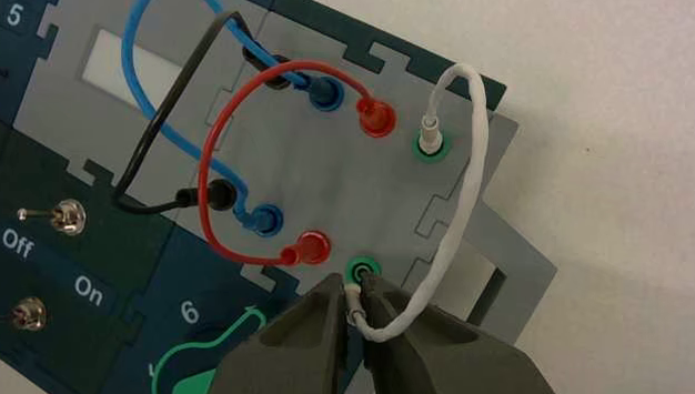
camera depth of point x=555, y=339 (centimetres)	26
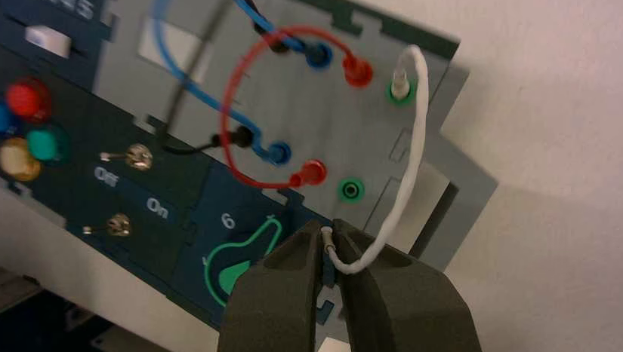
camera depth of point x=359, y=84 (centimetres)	16
